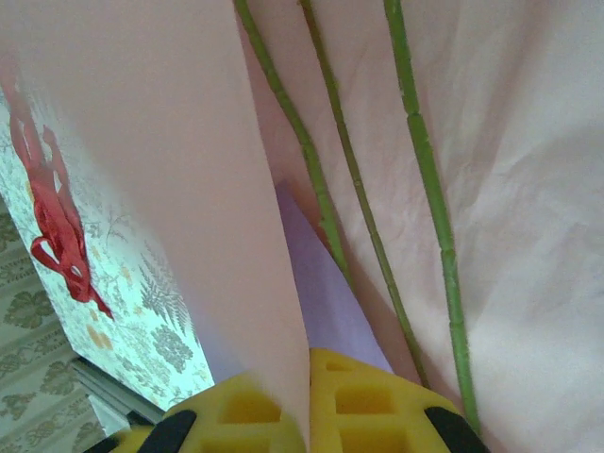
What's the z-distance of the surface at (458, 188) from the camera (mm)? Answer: 136 millimetres.
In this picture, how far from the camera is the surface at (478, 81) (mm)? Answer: 119 millimetres.
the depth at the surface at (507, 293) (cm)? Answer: 13.9 centimetres.
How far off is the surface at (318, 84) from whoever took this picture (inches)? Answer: 6.1 inches.
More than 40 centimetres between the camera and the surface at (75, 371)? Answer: Yep.
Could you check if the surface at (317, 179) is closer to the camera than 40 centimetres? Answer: Yep.
